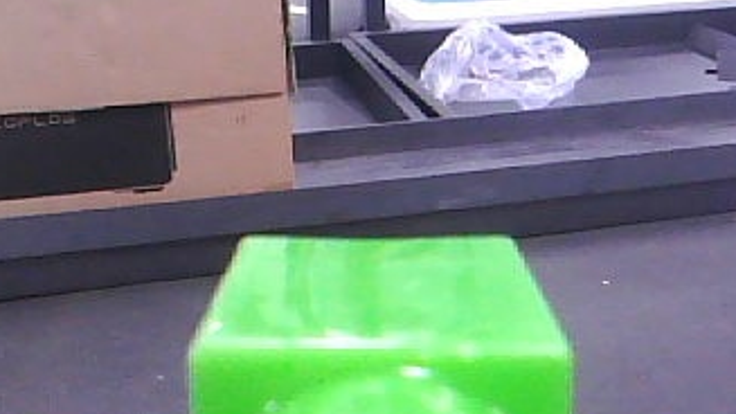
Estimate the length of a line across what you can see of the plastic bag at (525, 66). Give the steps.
Physical span ≈ 25.1 cm
Endpoints: (427, 58), (586, 71)
Span in the image = √((586 - 427)² + (71 - 58)²) = 160 px
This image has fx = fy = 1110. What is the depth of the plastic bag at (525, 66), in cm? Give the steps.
Depth = focal length × physical span / span in the image = 1110 × 25.1 / 160 = 174.1 cm
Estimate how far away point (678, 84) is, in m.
1.816
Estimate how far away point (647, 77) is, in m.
1.859
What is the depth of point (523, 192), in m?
1.024
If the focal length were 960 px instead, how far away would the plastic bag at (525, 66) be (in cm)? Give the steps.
Depth = focal length × physical span / span in the image = 960 × 25.1 / 160 = 150.6 cm
